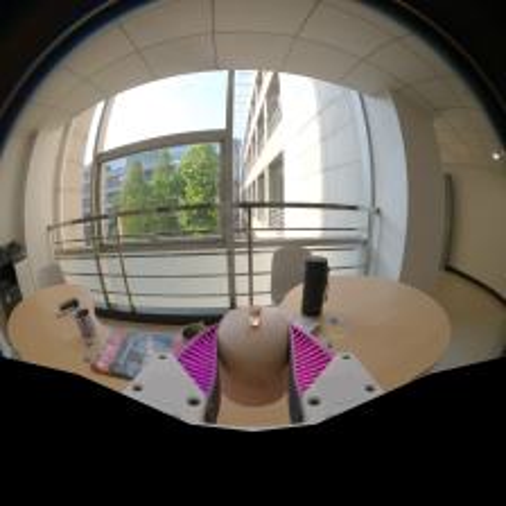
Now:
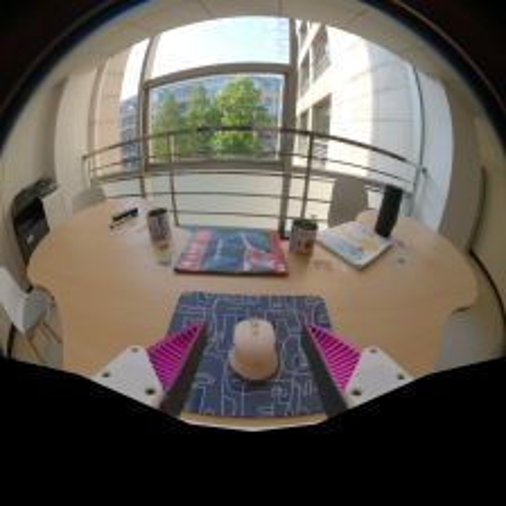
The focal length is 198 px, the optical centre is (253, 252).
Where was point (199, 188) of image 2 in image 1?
[149, 271]
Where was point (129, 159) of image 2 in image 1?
[86, 237]
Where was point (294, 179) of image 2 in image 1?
[238, 255]
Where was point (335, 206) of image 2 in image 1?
[277, 280]
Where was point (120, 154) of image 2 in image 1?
[79, 231]
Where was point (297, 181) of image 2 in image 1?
[240, 257]
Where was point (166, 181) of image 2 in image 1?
[118, 264]
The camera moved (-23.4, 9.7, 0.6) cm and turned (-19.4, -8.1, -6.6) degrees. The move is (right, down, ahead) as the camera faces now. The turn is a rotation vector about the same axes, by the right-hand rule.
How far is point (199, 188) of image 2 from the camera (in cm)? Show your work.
Same point in image 1: (149, 271)
Lens distortion: too large to triangulate
Estimated depth ≈ 187.7 cm
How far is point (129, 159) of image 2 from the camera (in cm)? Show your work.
Same point in image 1: (86, 237)
Lens distortion: too large to triangulate
Estimated depth ≈ 172.4 cm
